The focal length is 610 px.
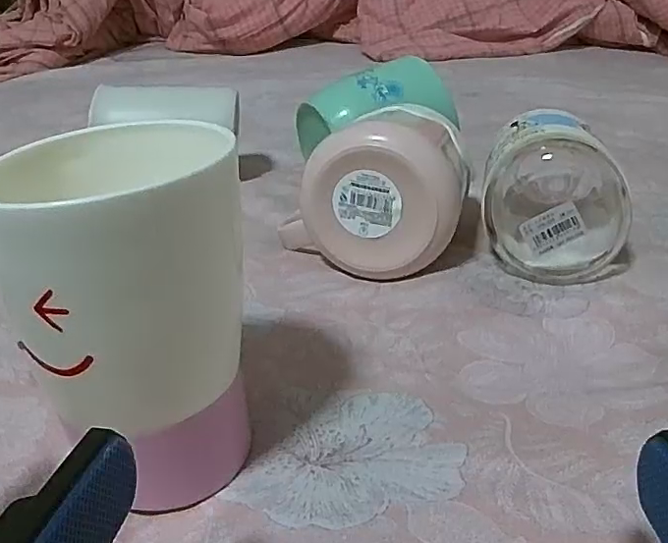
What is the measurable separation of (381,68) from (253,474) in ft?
1.017

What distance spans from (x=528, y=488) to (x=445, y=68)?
2.391 ft

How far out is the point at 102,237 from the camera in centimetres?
12.7

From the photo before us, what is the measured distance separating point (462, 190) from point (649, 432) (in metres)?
0.154

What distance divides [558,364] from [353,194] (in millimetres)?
128

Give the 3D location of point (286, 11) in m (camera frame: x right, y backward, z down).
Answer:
(-0.088, -0.968, -0.445)

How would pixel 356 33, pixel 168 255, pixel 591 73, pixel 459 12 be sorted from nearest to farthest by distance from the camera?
pixel 168 255 < pixel 591 73 < pixel 459 12 < pixel 356 33

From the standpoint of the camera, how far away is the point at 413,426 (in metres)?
0.202

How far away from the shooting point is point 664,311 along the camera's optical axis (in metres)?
0.260

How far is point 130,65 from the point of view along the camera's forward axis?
954 mm

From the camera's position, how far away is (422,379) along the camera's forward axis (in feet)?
0.750

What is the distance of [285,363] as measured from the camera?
0.792 feet

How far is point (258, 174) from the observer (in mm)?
467

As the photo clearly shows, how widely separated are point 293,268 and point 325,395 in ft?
0.375

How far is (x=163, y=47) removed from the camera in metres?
1.119

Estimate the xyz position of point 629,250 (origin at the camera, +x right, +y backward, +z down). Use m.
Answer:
(0.171, -0.321, -0.012)

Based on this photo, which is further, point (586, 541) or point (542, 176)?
point (542, 176)

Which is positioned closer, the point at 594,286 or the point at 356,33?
the point at 594,286

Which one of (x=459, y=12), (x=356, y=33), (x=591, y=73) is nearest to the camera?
(x=591, y=73)

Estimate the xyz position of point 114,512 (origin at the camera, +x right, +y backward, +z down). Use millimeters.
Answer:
(-41, -99, 43)

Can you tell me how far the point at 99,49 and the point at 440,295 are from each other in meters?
1.053

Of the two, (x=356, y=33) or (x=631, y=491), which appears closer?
(x=631, y=491)

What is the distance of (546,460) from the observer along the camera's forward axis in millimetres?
181
